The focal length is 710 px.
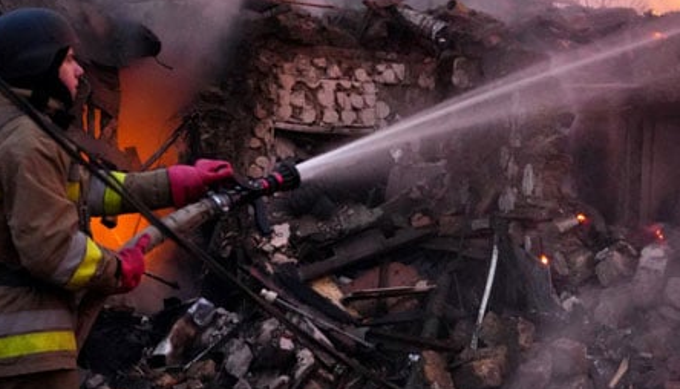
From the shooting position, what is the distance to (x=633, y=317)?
7306 millimetres

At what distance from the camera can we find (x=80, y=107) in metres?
8.24

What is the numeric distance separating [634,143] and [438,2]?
1108cm

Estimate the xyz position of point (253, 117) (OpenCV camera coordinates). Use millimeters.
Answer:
(-1193, -1060, 9840)

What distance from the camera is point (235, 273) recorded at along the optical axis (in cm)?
900

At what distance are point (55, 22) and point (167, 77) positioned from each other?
7886 millimetres

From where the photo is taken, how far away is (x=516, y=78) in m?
9.09

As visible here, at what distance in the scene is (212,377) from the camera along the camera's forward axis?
24.0ft

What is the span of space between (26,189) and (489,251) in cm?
620

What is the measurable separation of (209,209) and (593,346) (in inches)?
195

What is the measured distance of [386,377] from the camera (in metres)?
6.89

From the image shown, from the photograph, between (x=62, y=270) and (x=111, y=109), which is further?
(x=111, y=109)

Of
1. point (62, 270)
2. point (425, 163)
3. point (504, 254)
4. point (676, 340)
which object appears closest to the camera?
point (62, 270)

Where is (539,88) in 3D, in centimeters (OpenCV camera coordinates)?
(246, -131, 892)

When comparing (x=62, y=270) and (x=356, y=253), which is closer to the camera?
(x=62, y=270)

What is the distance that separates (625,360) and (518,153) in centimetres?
316

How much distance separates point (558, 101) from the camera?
889 centimetres

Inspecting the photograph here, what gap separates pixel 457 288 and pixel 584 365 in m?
1.82

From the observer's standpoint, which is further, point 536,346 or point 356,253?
point 356,253

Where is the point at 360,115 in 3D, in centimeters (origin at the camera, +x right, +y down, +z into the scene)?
(29, -111, 1017)

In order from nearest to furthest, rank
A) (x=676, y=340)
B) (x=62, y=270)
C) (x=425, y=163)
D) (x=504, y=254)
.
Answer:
(x=62, y=270), (x=676, y=340), (x=504, y=254), (x=425, y=163)

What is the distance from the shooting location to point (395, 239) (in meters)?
8.51

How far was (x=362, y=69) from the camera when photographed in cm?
1016
